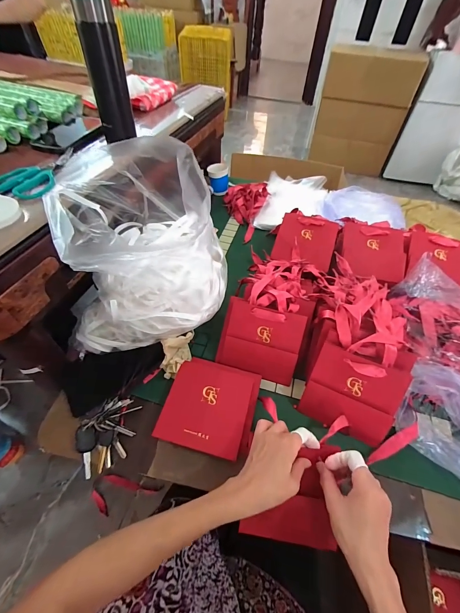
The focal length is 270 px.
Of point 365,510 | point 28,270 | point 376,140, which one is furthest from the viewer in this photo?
point 376,140

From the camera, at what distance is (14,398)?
0.964 metres

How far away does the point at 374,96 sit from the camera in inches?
70.50

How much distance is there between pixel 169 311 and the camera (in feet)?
1.492

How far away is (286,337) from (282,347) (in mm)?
21

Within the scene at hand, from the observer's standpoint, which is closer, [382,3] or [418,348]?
[418,348]

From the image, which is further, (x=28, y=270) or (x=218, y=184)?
(x=218, y=184)

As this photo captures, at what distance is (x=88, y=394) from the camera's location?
3.073 feet

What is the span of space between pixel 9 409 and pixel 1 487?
0.828 ft

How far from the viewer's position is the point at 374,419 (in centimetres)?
43.9

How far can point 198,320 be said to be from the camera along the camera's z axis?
47.6cm

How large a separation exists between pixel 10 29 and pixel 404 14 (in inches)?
86.25

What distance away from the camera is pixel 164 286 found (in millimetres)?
435

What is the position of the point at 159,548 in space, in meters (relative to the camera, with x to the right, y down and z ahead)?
(-0.081, 0.279, 0.312)

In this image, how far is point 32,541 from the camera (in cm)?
74.6

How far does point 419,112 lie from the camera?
1.774 metres

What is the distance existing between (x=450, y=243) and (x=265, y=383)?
1.811 feet

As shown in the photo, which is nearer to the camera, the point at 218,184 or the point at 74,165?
the point at 74,165

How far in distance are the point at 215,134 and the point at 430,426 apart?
939 mm

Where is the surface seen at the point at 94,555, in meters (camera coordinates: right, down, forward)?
(-0.146, 0.268, 0.293)

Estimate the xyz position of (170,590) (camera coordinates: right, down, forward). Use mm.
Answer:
(-91, 435, 416)

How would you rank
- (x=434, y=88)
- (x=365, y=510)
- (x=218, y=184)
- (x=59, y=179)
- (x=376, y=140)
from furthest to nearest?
(x=376, y=140)
(x=434, y=88)
(x=218, y=184)
(x=59, y=179)
(x=365, y=510)

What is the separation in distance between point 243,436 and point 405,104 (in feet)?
7.513
